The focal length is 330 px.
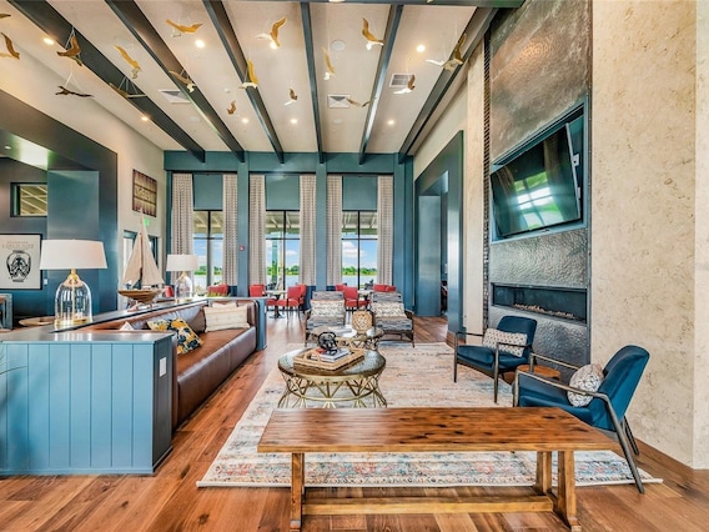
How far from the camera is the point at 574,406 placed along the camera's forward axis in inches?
92.3

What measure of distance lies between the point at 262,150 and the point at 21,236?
5651 mm

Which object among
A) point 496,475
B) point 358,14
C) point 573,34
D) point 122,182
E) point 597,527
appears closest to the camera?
point 597,527

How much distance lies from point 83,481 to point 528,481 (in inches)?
109

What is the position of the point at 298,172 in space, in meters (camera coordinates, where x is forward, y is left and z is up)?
(9.50, 1.62, 2.66)

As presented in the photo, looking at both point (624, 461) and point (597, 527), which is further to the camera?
point (624, 461)

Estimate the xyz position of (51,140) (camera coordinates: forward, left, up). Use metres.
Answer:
(5.02, 4.80, 1.98)

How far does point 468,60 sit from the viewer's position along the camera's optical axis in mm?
5281

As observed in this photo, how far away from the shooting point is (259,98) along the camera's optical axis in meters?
5.87

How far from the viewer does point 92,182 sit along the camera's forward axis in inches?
237

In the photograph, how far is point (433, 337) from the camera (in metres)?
6.44

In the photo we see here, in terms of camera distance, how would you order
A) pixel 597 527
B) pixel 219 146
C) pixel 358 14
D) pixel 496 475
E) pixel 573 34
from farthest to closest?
1. pixel 219 146
2. pixel 358 14
3. pixel 573 34
4. pixel 496 475
5. pixel 597 527

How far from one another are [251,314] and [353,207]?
566 centimetres

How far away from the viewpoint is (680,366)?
2.36 m

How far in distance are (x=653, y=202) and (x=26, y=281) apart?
9.66 m

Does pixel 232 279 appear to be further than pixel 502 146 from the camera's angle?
Yes

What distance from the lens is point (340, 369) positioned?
9.26 ft

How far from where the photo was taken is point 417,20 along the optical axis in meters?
4.26

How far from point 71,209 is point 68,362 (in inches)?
214

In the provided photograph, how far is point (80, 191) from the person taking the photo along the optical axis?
598 cm

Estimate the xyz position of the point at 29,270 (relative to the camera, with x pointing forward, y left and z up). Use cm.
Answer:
(647, 666, -9)

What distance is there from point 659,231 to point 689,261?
0.28 metres

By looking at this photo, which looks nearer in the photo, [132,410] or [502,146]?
[132,410]
